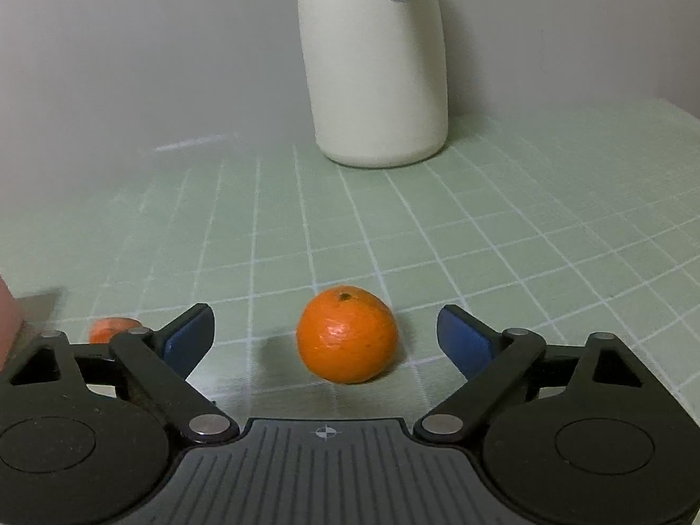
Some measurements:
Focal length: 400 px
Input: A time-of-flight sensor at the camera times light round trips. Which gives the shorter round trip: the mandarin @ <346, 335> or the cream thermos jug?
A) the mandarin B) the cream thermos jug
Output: A
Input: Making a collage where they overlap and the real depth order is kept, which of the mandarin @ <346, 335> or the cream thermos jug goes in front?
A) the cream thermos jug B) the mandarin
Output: B
